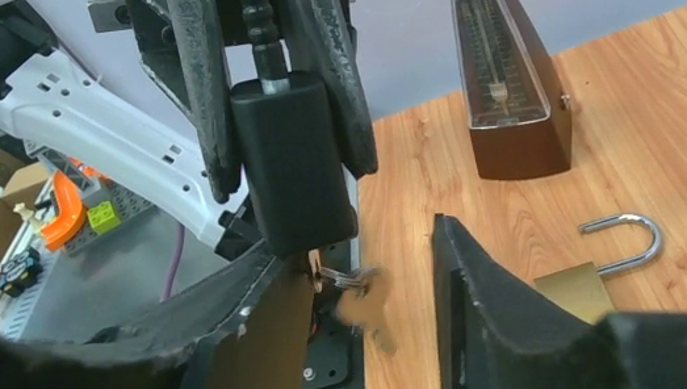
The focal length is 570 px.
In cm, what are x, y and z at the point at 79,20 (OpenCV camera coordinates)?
(-31.5, -21.0, 69.0)

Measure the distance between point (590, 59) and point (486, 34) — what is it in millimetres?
221

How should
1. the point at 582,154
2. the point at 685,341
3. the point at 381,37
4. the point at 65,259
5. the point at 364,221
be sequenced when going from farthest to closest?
the point at 65,259
the point at 381,37
the point at 364,221
the point at 582,154
the point at 685,341

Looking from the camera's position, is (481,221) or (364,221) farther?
(364,221)

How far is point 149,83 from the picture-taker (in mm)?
750

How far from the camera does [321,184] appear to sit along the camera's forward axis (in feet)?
0.350

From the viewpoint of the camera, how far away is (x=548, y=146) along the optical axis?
51.7 cm

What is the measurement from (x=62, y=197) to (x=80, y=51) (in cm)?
21.0

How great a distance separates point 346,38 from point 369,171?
0.088 ft

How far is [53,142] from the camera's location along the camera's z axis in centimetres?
45.1

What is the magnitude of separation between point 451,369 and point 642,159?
0.488 metres

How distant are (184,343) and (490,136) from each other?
49.4 cm

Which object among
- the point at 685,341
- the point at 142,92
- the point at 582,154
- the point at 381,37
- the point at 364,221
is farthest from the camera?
the point at 142,92

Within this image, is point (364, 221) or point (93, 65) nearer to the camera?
point (364, 221)

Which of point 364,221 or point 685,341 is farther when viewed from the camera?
point 364,221

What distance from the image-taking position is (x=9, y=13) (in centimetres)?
44.1

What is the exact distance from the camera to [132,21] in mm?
156

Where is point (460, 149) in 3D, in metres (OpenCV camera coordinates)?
(0.131, -0.051, 0.620)

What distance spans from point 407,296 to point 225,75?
43.7 cm

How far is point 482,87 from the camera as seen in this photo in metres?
0.504

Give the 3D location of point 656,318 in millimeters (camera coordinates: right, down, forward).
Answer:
(19, 8, 34)

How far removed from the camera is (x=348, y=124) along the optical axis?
10.7cm

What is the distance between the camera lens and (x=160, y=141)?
1.520 ft
